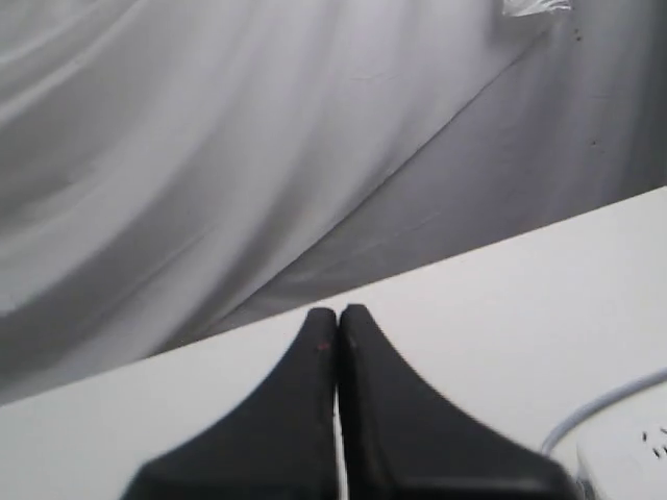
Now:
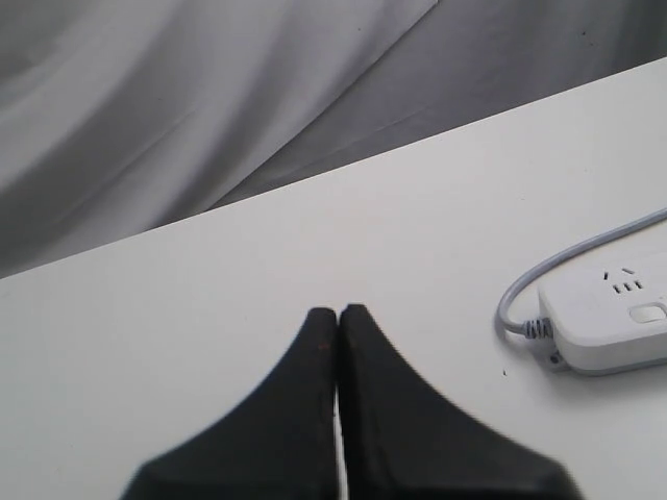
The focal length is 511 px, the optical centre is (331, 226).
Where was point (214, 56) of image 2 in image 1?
[242, 171]
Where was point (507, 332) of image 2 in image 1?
hidden
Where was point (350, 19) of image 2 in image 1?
[369, 135]
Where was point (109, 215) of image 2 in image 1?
[134, 321]
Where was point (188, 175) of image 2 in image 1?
[212, 281]
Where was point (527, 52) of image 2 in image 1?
[539, 162]
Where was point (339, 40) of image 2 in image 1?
[359, 154]
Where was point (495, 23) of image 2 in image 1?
[506, 136]
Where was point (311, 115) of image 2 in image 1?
[332, 222]
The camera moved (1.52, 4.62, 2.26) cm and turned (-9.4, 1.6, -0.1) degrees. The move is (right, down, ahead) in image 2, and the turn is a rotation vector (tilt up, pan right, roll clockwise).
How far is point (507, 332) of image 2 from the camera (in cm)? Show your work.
In image 1: hidden, so can't triangulate
Estimated depth ≈ 35.1 cm
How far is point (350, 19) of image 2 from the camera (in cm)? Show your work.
In image 1: (369, 135)
Lens distortion: small
Without the rotation = (369, 135) rotated by (9.4, -1.6, 0.1) degrees = (356, 45)
Disparity in y = 45 - 19 = 26 px
Pixels from centre = 45 - 226 = -181 px
Depth = (focal length * move down - pixels from centre * move ahead) / disparity = (511 * 4.62 - (-181) * 2.26) / 26 = (2360.82 - (-409.06)) / 26 = 2769.88 / 26 = 106.5 cm
